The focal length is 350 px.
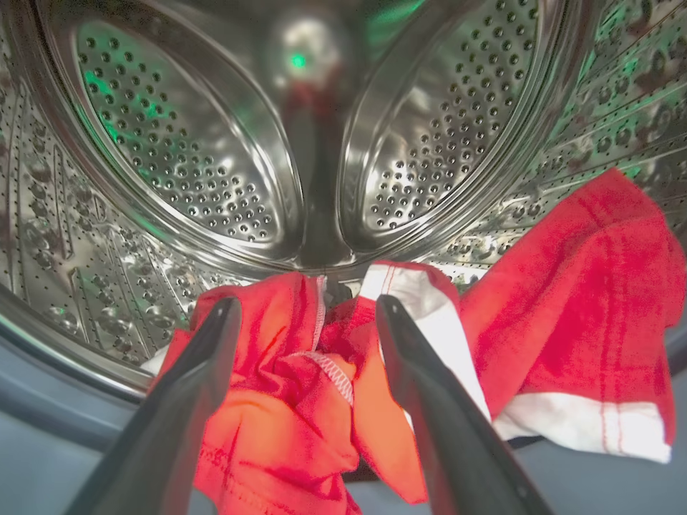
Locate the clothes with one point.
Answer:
(570, 300)

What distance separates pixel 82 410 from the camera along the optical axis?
15.6cm

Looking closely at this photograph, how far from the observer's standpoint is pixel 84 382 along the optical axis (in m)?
0.168

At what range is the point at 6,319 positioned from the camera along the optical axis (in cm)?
15.4

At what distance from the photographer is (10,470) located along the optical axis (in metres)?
0.117

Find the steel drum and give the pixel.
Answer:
(184, 143)

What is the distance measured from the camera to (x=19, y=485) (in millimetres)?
116

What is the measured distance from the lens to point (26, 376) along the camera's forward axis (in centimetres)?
14.7
